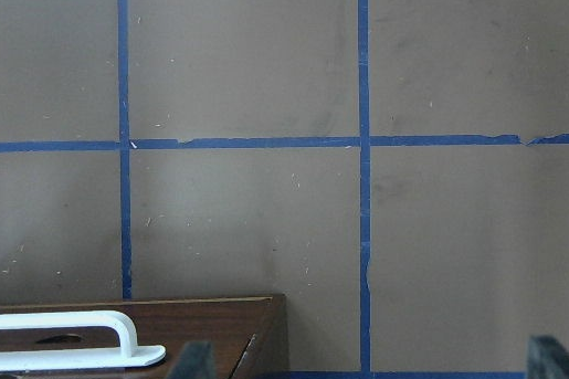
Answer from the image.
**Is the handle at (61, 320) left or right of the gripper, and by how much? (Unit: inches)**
left: 8.7 inches

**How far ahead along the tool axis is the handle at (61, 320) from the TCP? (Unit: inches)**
8.9 inches

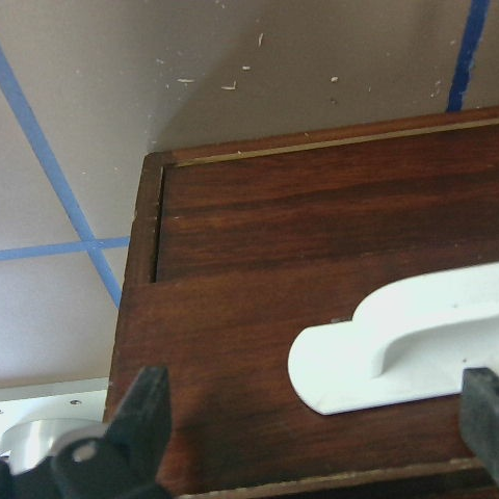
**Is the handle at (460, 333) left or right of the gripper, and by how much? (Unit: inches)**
right: 1.8 inches

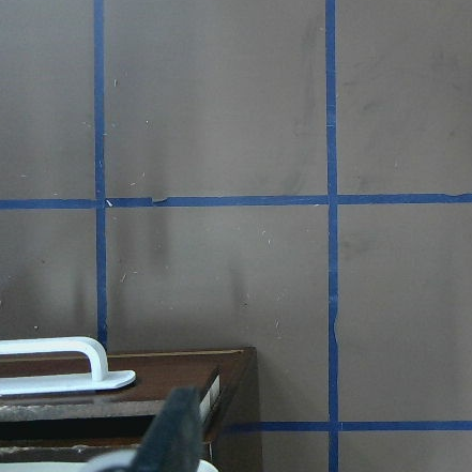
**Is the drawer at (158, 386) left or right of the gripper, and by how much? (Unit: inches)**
left: 5.6 inches

